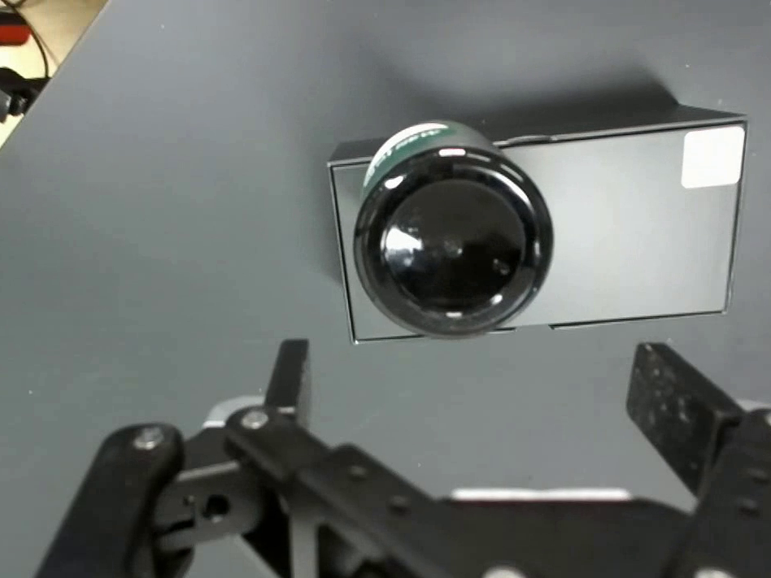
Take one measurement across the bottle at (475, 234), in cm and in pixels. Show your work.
Real size ≈ 6.1 cm
Opposite edges: (359, 214), (551, 248)
Size in the image = sqrt((551 - 359)^2 + (248 - 214)^2) = 195 px
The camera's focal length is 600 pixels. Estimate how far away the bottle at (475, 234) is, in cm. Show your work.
Depth = focal length * real size / size in the image = 600 * 6.1 / 195 = 18.8 cm
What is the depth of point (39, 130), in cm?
37.6
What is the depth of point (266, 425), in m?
0.112
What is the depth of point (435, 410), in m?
0.436
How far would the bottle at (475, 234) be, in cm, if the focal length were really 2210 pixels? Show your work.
Depth = focal length * real size / size in the image = 2210 * 6.1 / 195 = 69.1 cm
